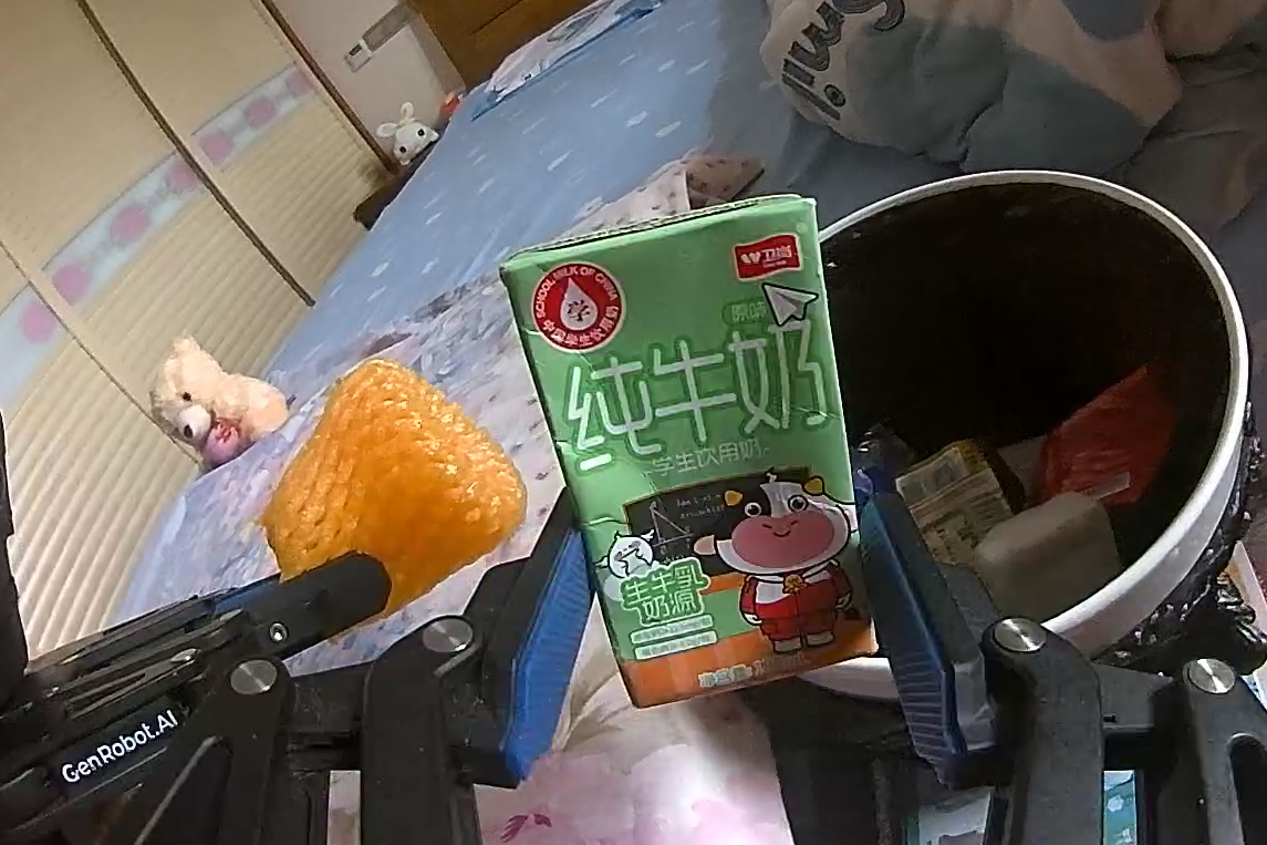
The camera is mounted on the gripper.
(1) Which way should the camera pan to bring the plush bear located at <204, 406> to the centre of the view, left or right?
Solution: left
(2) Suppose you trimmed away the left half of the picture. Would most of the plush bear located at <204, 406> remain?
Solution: no
